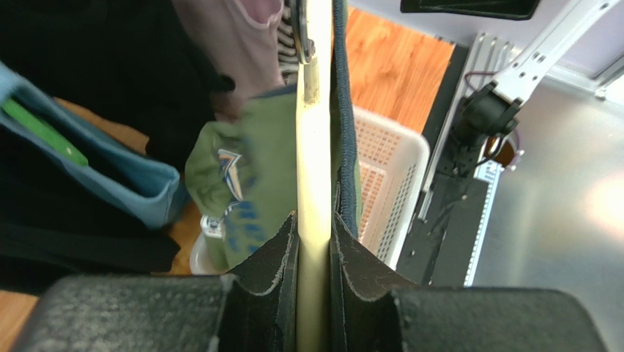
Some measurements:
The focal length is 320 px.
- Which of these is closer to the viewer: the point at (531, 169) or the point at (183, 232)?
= point at (183, 232)
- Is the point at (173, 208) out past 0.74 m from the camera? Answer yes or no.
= No
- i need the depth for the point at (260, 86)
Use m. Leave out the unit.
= 0.498
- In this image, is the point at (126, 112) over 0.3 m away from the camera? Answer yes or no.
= Yes
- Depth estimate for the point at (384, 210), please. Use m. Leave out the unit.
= 0.558
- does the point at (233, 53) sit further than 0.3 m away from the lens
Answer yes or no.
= Yes
